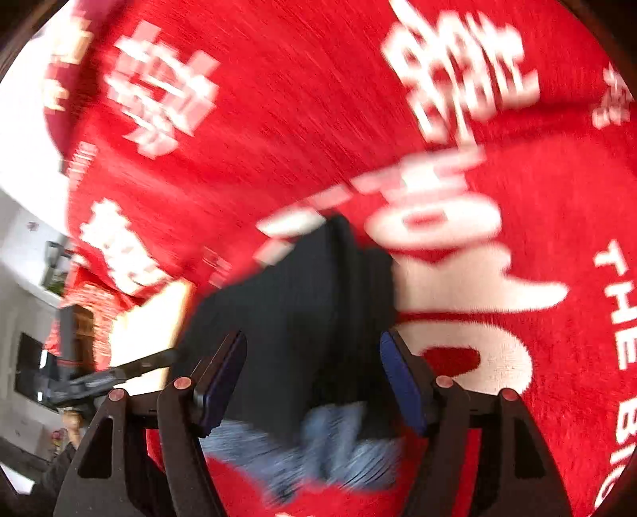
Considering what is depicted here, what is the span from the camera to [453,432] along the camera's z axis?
0.050 meters

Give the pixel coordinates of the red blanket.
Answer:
[319, 119]

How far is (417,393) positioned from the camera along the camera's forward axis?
70 mm

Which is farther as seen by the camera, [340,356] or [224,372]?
[340,356]

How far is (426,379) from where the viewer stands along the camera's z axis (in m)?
0.076

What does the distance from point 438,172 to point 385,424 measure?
0.240m

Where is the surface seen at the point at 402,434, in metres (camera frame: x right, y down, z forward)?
(0.056, 0.105, 0.122)

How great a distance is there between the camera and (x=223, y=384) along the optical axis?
0.268ft

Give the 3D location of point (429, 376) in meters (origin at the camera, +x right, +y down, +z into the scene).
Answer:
(0.043, 0.040, 0.078)

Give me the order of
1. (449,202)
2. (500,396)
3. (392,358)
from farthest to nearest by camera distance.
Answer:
(449,202) → (392,358) → (500,396)

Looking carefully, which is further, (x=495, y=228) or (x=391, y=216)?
(x=391, y=216)

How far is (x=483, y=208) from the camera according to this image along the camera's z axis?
0.175 m

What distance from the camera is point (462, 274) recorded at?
0.162m

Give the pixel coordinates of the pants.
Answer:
(311, 298)

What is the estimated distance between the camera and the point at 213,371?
0.081m

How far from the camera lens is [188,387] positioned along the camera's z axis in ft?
0.229

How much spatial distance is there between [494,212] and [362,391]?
0.592 feet

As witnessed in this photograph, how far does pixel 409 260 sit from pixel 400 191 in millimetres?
88

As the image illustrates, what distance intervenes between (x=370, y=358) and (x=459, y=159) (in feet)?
0.737
